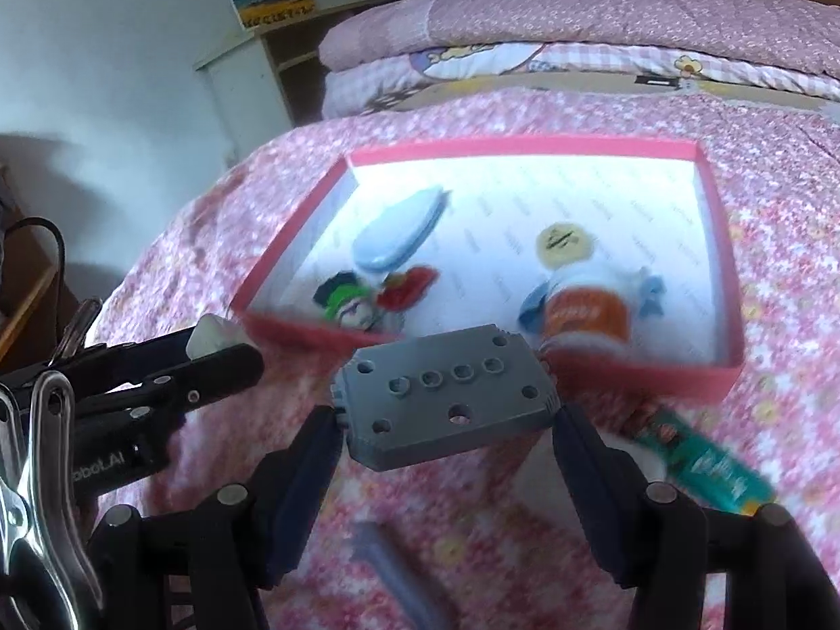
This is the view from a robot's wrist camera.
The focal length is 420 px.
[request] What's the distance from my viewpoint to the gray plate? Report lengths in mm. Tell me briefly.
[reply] In camera coordinates, the gray plate has a depth of 116 mm.
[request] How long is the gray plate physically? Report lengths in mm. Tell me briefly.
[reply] The overall length of the gray plate works out to 64 mm.
